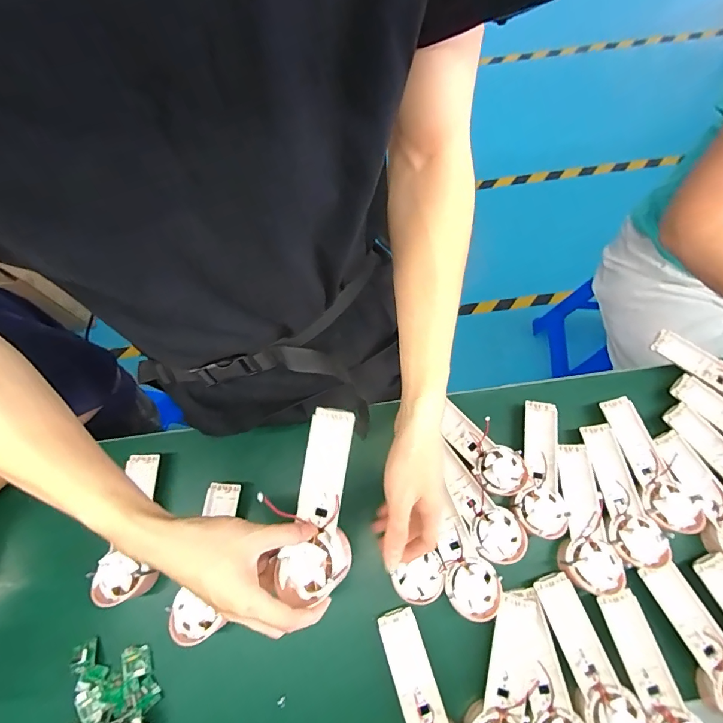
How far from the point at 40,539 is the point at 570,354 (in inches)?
53.89

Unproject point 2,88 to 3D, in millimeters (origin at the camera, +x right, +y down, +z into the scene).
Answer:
(-136, -103, 152)

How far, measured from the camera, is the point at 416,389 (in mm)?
358

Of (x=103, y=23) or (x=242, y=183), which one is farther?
(x=242, y=183)

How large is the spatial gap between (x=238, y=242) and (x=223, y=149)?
5.9 centimetres

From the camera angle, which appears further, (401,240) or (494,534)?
(494,534)

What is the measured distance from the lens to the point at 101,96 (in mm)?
168

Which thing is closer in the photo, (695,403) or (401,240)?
(401,240)

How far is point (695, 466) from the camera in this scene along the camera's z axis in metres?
0.538

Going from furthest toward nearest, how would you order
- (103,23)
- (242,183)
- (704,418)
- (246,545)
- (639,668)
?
1. (704,418)
2. (639,668)
3. (246,545)
4. (242,183)
5. (103,23)

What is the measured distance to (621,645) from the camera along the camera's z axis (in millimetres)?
463

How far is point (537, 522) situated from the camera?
495mm

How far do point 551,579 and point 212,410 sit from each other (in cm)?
45.0

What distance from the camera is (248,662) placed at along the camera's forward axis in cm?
52.3

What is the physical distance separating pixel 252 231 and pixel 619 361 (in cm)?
91.9

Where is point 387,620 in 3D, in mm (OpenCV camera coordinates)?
(31, 305, 473)

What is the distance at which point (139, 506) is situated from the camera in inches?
12.46

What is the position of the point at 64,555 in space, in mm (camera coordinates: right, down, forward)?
(-439, 287, 593)

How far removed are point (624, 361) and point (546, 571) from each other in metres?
0.560

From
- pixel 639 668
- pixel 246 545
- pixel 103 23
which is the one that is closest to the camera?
pixel 103 23

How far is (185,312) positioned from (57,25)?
16.9 cm

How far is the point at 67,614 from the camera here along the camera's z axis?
0.563 metres

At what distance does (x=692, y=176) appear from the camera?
0.631m
